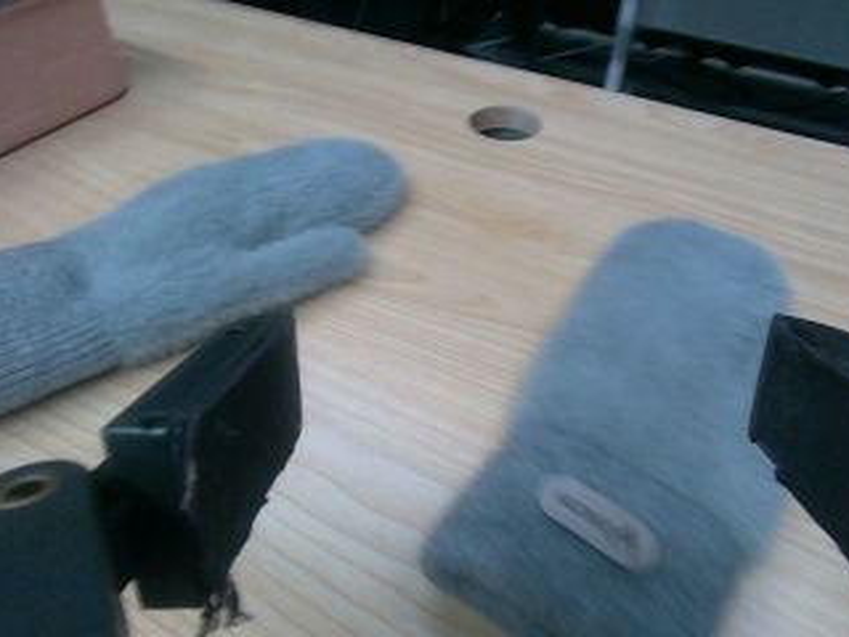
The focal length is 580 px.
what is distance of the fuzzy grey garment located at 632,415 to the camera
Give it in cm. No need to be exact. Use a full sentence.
The estimated depth of the fuzzy grey garment located at 632,415 from the camera is 20 centimeters.
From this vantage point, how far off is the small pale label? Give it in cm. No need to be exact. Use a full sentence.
Measured from the camera, the small pale label is 17 centimeters away.
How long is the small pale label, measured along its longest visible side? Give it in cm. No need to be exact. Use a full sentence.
The longest measurement of the small pale label is around 4 centimeters.
